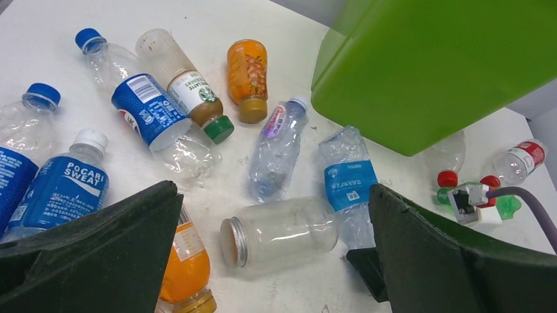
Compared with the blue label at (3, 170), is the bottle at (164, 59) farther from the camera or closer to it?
farther

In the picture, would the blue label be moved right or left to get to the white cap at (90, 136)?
right

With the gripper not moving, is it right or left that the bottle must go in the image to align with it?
right

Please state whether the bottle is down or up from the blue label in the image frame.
up

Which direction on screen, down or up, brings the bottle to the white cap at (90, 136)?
down

